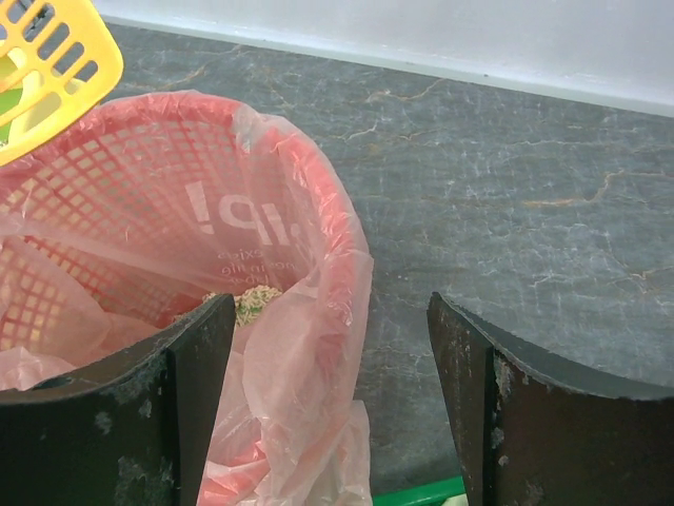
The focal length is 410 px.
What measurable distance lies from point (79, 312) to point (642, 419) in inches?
13.72

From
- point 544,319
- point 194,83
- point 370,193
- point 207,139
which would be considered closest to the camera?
point 207,139

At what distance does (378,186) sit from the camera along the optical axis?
1.580ft

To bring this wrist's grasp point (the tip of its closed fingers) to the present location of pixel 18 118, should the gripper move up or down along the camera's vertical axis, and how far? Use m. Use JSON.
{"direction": "up", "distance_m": 0.072}

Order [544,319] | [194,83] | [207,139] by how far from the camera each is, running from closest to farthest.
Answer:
[207,139]
[544,319]
[194,83]

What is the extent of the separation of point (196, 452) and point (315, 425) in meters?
0.070

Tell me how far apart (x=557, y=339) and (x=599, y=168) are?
21.3 centimetres

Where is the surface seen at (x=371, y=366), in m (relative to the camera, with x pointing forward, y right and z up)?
(0.396, 0.035, -0.108)

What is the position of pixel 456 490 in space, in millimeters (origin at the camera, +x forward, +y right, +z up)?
(293, 87, -170)

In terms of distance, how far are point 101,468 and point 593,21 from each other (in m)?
0.588

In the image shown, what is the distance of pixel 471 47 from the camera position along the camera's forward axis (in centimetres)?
53.1

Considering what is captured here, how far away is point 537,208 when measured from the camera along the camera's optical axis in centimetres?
44.9

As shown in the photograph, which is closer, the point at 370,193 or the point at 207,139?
the point at 207,139

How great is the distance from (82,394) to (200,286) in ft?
1.108

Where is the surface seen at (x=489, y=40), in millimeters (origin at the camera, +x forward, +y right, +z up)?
(515, 194, 269)

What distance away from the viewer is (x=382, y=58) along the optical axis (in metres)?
0.571

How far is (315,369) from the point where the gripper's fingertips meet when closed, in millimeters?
42

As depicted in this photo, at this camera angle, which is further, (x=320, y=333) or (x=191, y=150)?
(x=191, y=150)

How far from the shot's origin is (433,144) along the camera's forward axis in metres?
0.498

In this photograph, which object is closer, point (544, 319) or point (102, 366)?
point (102, 366)

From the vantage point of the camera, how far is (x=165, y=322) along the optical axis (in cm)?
40.0

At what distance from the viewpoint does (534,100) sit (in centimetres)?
51.2

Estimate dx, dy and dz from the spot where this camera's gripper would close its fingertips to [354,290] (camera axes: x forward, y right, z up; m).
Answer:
(0.040, 0.011, 0.001)

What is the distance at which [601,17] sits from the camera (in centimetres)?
44.9

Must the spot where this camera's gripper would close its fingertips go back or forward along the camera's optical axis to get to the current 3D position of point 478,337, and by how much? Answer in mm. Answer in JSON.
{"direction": "back", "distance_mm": 48}

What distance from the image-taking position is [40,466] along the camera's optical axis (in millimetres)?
55

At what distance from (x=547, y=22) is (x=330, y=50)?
28.0 cm
